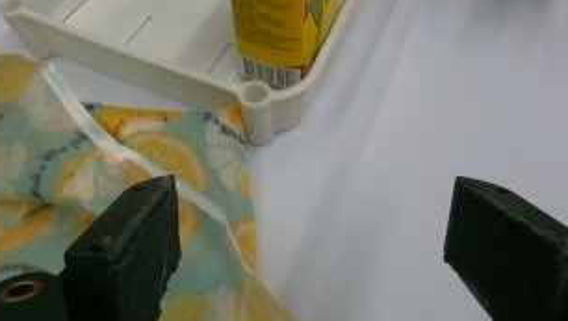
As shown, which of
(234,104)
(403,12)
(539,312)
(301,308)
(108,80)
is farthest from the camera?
(403,12)

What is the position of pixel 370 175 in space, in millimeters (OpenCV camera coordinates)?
(46, 8, 217)

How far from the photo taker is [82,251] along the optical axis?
6.5 centimetres

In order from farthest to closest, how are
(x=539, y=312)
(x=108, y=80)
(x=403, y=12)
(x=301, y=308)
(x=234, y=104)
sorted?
1. (x=403, y=12)
2. (x=108, y=80)
3. (x=234, y=104)
4. (x=301, y=308)
5. (x=539, y=312)

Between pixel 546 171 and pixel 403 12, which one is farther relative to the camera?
pixel 403 12

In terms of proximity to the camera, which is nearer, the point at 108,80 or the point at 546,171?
the point at 546,171

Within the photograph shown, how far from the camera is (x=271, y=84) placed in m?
0.24

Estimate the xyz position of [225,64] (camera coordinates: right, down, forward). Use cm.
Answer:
(-3.7, -6.1, 25.8)

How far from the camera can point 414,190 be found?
0.698 feet

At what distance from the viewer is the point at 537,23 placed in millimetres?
279

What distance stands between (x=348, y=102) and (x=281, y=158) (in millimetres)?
56

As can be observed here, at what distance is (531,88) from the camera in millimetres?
249

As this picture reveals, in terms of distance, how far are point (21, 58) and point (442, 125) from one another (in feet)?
0.71

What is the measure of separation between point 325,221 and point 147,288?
13.5 cm

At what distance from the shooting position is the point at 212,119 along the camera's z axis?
0.662 feet

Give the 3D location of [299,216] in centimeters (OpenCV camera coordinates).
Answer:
(0.8, 2.9, 20.5)

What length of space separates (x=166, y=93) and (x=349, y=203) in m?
0.12

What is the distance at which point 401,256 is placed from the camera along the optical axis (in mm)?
194

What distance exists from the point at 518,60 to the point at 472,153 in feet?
0.28

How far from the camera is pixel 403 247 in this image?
0.643 ft

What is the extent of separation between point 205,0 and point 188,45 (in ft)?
0.15

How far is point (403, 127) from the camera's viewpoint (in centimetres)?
23.4

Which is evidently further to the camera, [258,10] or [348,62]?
[348,62]
